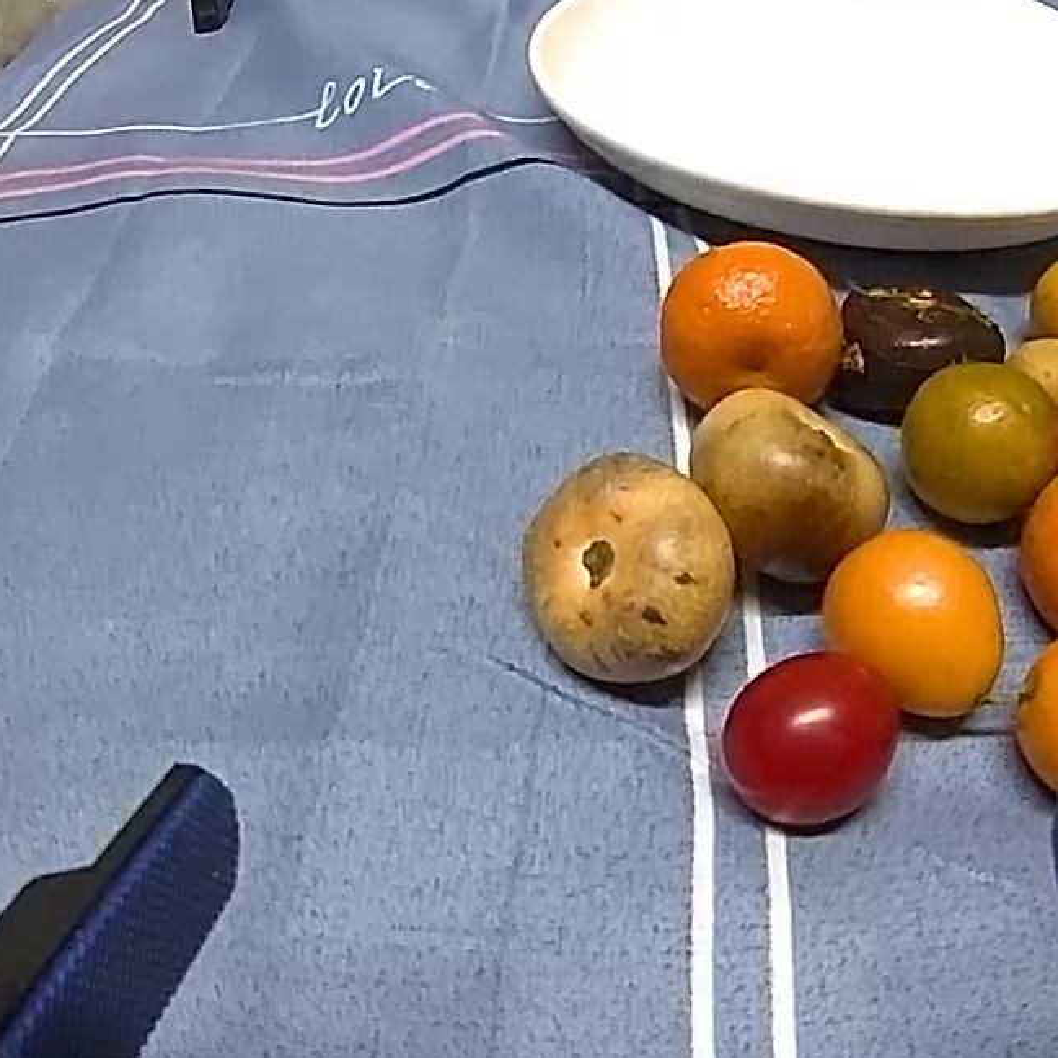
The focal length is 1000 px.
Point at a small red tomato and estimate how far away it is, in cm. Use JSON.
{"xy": [809, 732], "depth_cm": 16.7}
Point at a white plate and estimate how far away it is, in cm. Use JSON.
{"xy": [809, 92], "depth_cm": 38.8}
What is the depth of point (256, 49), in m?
0.450
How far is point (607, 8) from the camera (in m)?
0.403
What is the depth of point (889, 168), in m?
0.344
